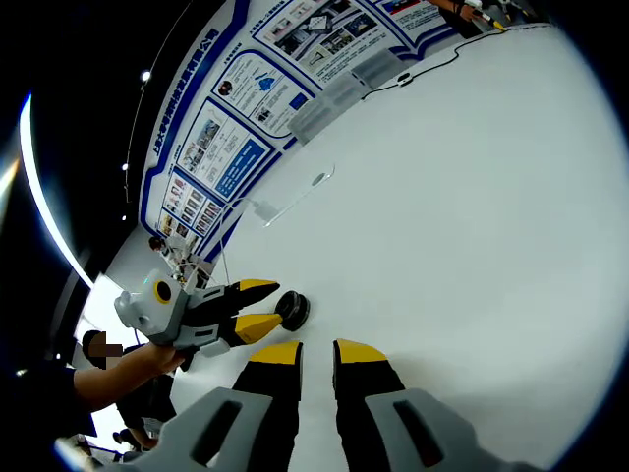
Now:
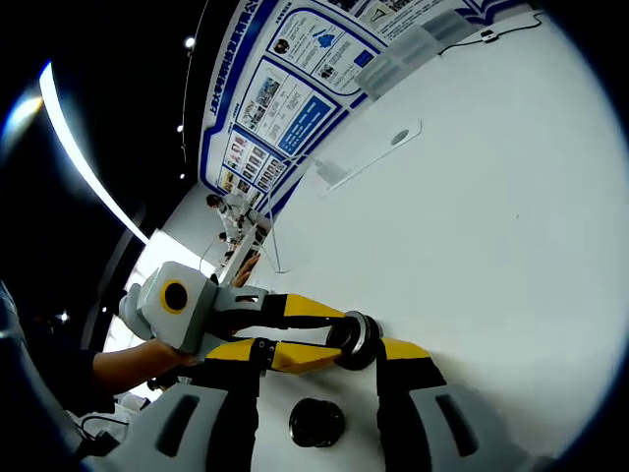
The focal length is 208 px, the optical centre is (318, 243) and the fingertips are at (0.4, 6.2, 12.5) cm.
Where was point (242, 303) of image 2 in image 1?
[209, 296]
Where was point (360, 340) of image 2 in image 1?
[294, 308]
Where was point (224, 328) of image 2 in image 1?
[196, 320]
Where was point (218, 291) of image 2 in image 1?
[189, 296]
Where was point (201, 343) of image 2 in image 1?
[180, 332]
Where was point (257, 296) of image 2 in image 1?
[219, 289]
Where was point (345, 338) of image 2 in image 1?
[284, 306]
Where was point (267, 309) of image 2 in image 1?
[228, 293]
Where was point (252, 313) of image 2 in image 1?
[218, 299]
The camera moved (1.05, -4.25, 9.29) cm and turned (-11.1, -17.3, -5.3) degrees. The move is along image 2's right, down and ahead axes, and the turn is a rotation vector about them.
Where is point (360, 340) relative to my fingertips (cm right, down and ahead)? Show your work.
In image 1: (294, 308)
Lens distortion: too large to triangulate
Estimated depth ≈ 12.3 cm
Right of the camera ≈ 2.7 cm
Down from the camera ≈ 6.3 cm
From the fingertips = (right, down, depth) − fingertips = (2.7, 6.3, 12.3) − (0.4, 6.2, 12.5) = (2.3, 0.1, -0.2) cm
Between the fingers? maybe
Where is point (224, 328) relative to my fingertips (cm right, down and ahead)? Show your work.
In image 1: (196, 320)
Lens distortion: noticeable, but triangulation still works here
Corrected for the turn = (196, 320) rotated by (11.1, 17.3, 5.3) degrees = (269, 264)
Parallax in y = 264 − 328 = -64 px
Pixels from centre = 264 − 243 = 21 px
Depth = (focal length × move down − pixels from centre × move ahead) ÷ parallax = (208 × (-4.25) − 21 × 9.29) ÷ (-64) = (-884 − 195.09) ÷ (-64) = -1079.09 ÷ (-64) = 16.9 cm
Right of the camera ≈ -8.8 cm
Down from the camera ≈ 8.0 cm
From the fingertips = (right, down, depth) − fingertips = (-8.8, 8.0, 16.9) − (0.4, 6.2, 12.5) = (-9.2, 1.8, 4.4) cm
Between the fingers? no
